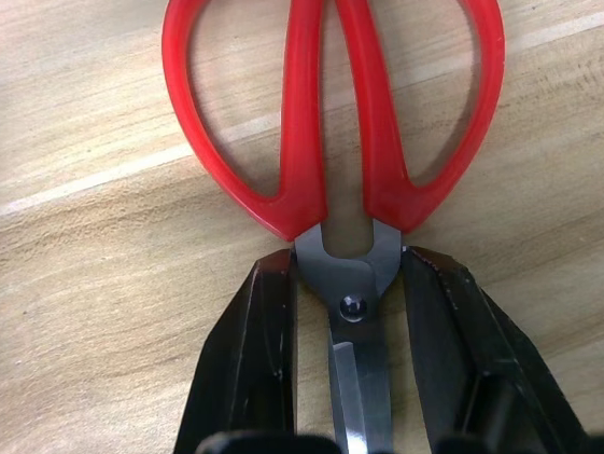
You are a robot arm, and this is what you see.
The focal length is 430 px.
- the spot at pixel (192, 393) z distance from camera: 0.068 metres.
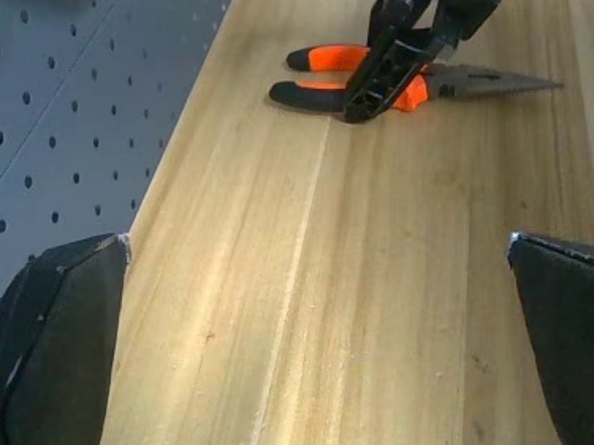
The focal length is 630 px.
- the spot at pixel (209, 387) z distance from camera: 0.269 metres.
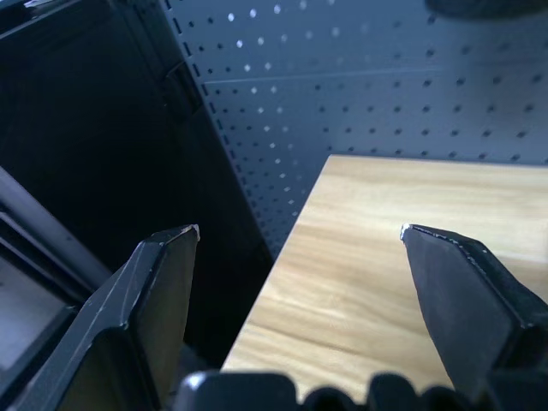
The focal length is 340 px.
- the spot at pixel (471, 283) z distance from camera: 0.072 metres.
